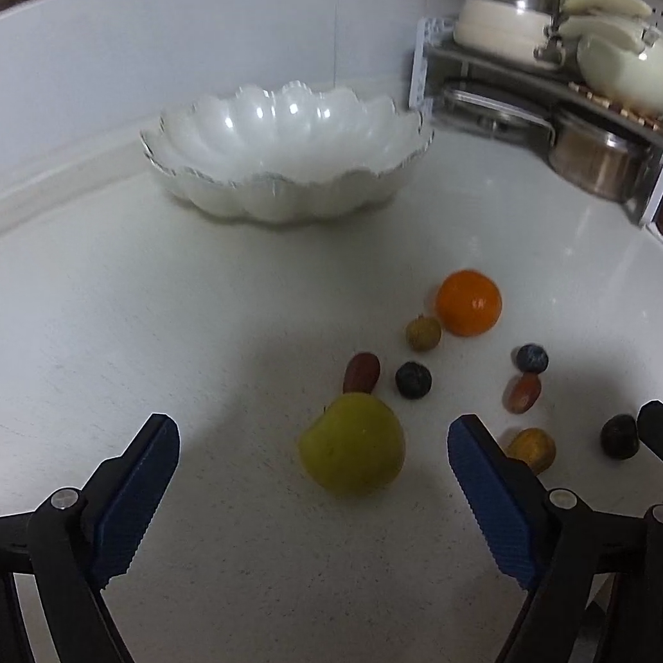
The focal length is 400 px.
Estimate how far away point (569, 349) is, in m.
0.244
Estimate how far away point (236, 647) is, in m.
0.126
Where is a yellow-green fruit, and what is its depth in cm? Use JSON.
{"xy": [354, 448], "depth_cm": 15.9}
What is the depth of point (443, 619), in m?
0.134
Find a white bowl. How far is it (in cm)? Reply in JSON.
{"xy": [293, 153], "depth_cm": 43.5}
